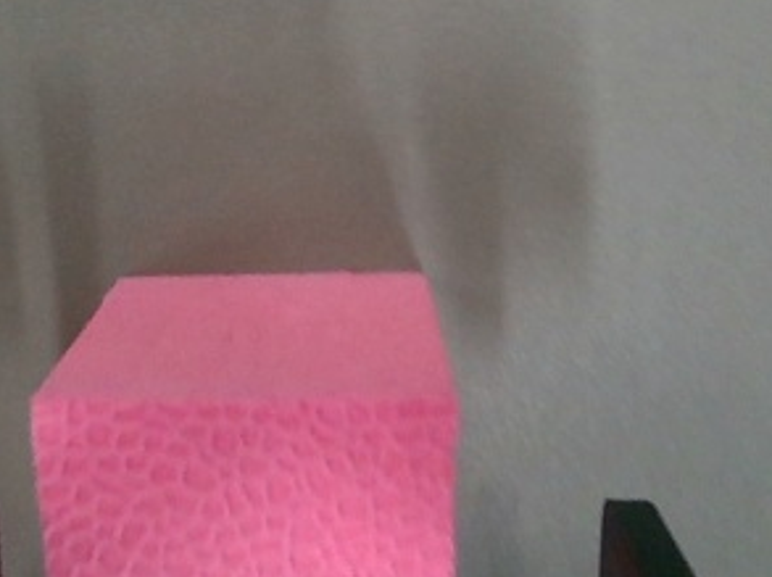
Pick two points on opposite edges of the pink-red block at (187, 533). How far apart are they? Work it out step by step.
Actual span ≈ 5.6 cm
Endpoints: (43, 533), (454, 533)
Apparent span = 454 - 43 = 411 px
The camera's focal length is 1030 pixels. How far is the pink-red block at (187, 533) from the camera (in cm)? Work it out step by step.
Distance = focal length × actual span / apparent span = 1030 × 5.6 / 411 = 14.0 cm
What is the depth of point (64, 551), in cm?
13.8
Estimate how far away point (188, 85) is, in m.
0.192
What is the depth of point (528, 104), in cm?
19.4
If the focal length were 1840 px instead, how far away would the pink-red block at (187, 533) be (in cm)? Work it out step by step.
Distance = focal length × actual span / apparent span = 1840 × 5.6 / 411 = 25.1 cm
